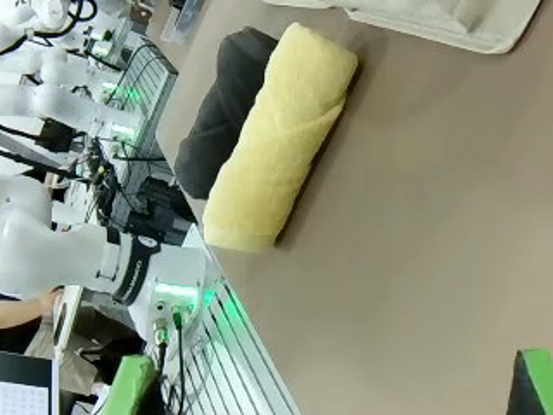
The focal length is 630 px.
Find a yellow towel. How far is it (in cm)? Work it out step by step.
Location: (299, 102)
Edges: (232, 248), (325, 40)
Size in the image = sqrt((325 - 232)^2 + (248 - 40)^2) = 228 px
Physical size ≈ 21.1 cm
Distance from the camera = focal length * physical size / size in the image = 630 * 21.1 / 228 = 58.3 cm
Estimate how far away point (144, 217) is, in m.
2.31
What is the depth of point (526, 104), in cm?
39.2
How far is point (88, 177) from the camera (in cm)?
244.6
